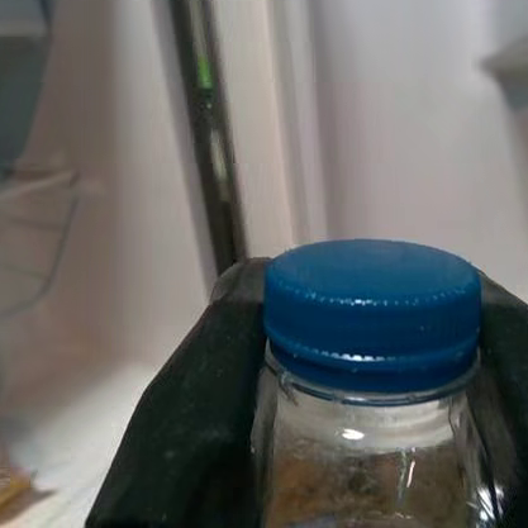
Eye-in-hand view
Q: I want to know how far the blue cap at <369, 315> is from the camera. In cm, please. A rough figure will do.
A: 6 cm
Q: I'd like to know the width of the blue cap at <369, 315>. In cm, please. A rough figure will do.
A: 3 cm
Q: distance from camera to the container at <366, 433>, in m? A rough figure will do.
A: 0.07 m
